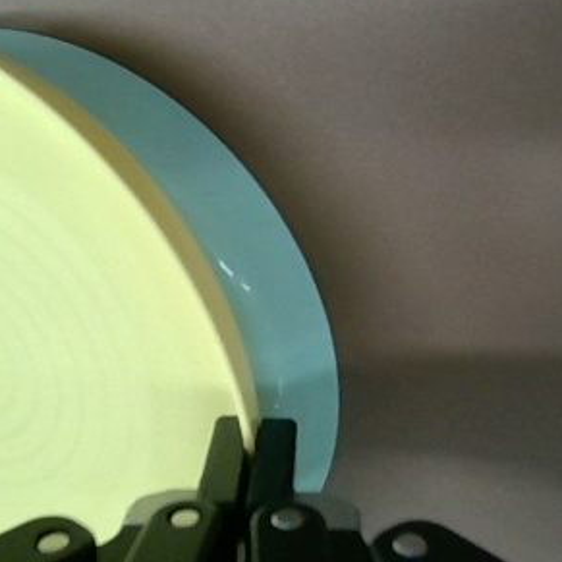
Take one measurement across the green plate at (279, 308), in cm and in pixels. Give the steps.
Physical size ≈ 11.5 cm
Edges: (51, 37), (339, 413)
Size in the image = √((339 - 51)² + (413 - 37)²) = 474 px
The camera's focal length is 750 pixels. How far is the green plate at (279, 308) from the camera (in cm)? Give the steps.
Distance from the camera = focal length × physical size / size in the image = 750 × 11.5 / 474 = 18.2 cm
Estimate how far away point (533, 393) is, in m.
0.170
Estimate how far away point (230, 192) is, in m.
0.173
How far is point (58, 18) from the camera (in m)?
0.178
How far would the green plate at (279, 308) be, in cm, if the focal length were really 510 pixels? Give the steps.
Distance from the camera = focal length × physical size / size in the image = 510 × 11.5 / 474 = 12.4 cm
